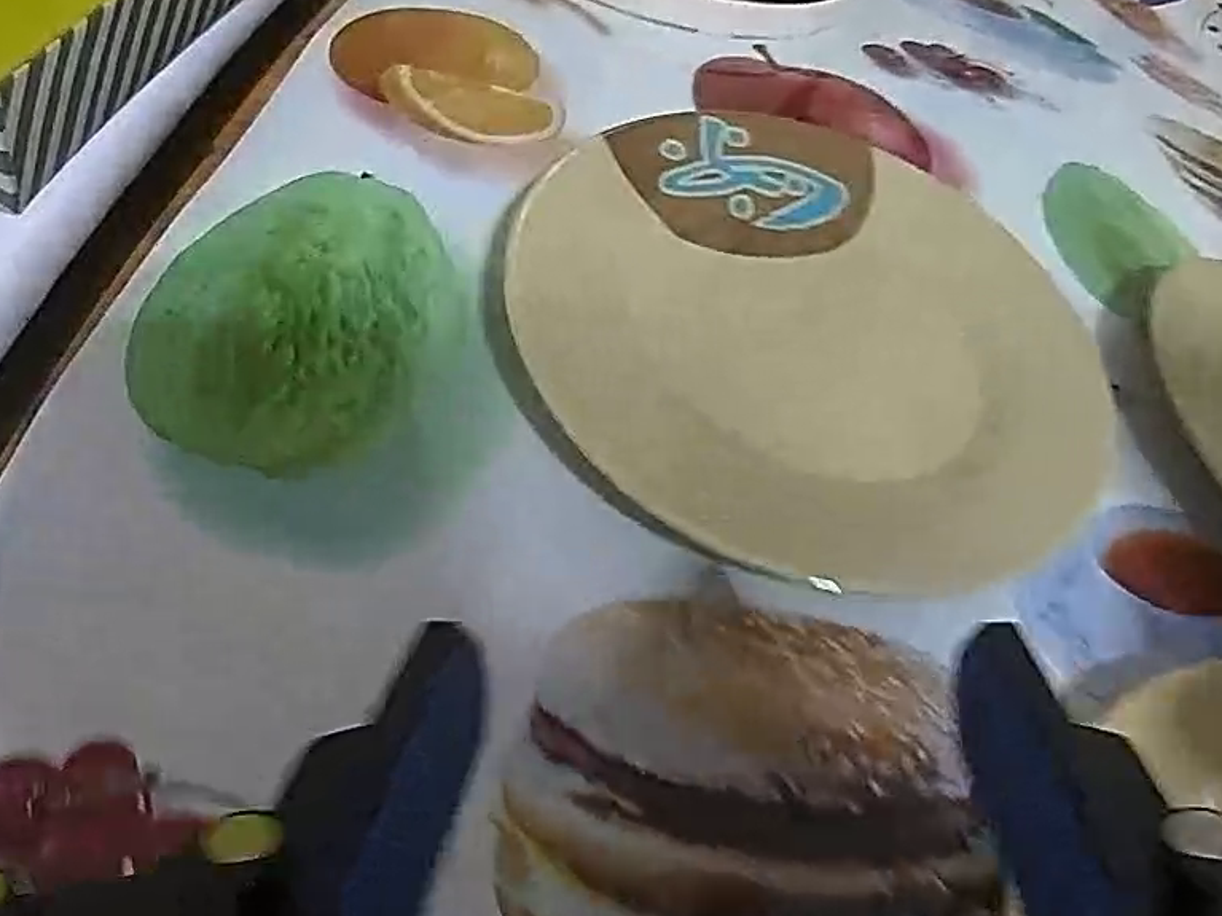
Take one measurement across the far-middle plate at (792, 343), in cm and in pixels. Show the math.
Actual size ≈ 14.7 cm
Opposite edges: (516, 213), (1093, 501)
Apparent size = √((1093 - 516)² + (501 - 213)²) = 645 px
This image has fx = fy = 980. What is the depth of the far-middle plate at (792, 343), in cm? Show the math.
Distance from the camera = focal length · actual size / apparent size = 980 · 14.7 / 645 = 22.3 cm
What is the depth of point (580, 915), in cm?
14.1
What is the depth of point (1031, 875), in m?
0.09
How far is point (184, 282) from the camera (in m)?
0.20
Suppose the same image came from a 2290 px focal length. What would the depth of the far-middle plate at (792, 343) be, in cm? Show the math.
Distance from the camera = focal length · actual size / apparent size = 2290 · 14.7 / 645 = 52.2 cm
